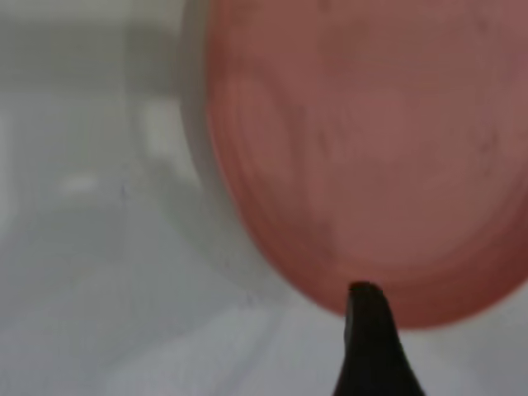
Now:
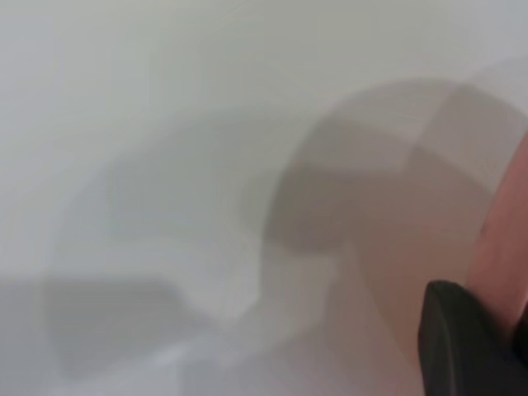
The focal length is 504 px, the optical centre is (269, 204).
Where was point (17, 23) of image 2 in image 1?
out of view
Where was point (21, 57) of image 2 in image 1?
out of view
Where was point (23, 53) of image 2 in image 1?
out of view
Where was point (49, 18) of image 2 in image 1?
out of view
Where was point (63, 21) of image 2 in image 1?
out of view
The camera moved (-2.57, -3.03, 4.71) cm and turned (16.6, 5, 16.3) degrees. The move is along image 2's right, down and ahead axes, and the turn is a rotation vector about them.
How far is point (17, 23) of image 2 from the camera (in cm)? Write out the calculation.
In image 1: out of view, so can't triangulate
Depth by eye ~ 15.2 cm
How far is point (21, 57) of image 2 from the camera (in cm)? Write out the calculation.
In image 1: out of view, so can't triangulate
Depth by eye ~ 15.0 cm
